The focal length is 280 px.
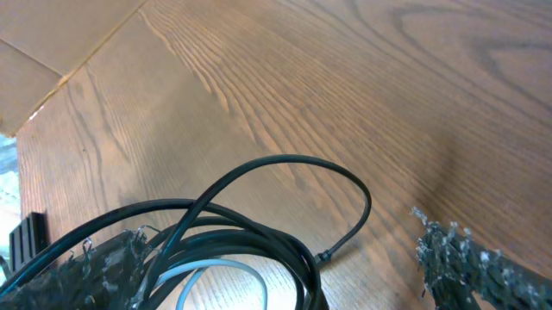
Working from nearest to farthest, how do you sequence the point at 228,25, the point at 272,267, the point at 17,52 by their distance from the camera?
the point at 272,267, the point at 228,25, the point at 17,52

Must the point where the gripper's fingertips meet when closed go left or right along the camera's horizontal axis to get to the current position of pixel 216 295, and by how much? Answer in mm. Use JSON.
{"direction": "left", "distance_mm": 64}

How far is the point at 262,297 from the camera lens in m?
0.289

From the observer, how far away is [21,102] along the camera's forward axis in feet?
2.342

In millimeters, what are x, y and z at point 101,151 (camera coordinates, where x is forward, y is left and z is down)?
(528, 327, -3)

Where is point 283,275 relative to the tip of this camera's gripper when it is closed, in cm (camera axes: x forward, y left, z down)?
(19.8, -1.1, 9.3)

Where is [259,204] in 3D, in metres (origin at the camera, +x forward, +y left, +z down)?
(0.339, 0.017, 0.062)

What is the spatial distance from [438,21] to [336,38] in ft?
0.410

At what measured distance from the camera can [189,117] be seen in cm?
45.8

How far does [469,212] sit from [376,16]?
27.6 centimetres

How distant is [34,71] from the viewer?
2.257 feet

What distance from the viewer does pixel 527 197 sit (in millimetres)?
233

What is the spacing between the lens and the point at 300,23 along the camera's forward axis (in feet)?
1.436

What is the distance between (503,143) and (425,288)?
0.151 metres

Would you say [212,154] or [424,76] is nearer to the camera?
[424,76]

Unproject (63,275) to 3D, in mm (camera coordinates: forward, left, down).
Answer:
(64, 49, 29)

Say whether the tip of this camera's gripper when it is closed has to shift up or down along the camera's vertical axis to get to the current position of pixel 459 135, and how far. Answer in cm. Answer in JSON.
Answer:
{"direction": "up", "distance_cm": 5.3}

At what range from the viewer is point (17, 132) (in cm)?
73.2

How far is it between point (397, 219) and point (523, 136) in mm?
135

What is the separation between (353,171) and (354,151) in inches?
0.97

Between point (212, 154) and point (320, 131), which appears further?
point (212, 154)

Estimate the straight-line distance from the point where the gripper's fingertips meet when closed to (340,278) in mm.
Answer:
204

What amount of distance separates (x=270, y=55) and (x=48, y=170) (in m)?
0.527

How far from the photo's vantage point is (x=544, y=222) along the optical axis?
222 mm

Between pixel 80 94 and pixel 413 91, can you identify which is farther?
pixel 80 94

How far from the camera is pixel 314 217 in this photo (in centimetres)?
30.3

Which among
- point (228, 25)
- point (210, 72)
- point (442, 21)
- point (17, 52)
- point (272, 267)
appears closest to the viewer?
point (272, 267)
